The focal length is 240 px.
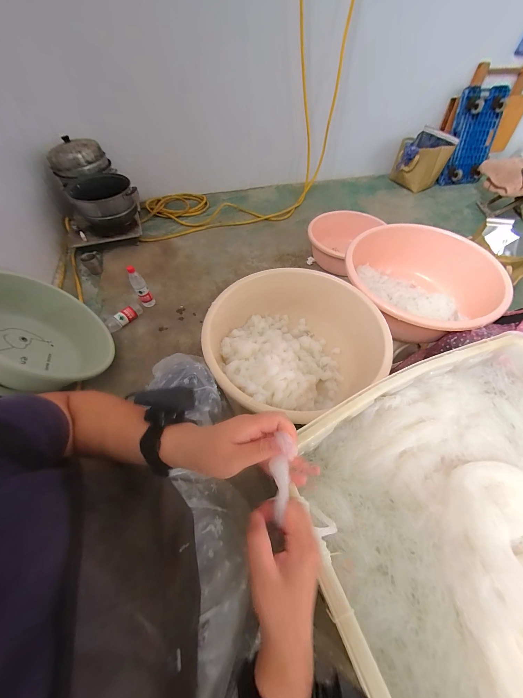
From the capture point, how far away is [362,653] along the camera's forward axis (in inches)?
11.94

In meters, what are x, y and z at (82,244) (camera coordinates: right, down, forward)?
(-1.004, -0.594, 1.404)

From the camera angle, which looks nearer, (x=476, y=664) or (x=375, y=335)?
(x=476, y=664)

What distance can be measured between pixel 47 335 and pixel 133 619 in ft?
3.66

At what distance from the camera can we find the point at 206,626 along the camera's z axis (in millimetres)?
302

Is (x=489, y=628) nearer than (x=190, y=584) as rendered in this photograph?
No

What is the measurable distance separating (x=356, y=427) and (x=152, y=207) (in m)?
1.91

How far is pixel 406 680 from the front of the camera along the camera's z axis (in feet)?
1.10

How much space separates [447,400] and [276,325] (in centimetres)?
49.1

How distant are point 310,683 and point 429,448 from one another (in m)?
0.41

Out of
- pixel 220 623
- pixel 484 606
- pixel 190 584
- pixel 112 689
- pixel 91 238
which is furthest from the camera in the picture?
pixel 91 238

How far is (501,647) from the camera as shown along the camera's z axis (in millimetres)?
339

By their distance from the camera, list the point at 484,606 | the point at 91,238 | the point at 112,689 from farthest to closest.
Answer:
the point at 91,238, the point at 484,606, the point at 112,689

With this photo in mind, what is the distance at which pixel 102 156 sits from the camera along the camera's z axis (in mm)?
1469

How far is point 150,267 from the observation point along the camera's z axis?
4.662 ft

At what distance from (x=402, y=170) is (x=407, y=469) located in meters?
2.23

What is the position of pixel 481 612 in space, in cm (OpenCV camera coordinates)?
(33.4, 39.7, 35.9)

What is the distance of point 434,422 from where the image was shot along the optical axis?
0.50 metres

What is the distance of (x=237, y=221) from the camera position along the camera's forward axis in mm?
1678

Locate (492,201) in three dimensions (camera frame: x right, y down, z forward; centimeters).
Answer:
(164.9, -105.4, 170.8)

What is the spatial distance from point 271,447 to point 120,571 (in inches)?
6.20

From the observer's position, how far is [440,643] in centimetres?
35.0
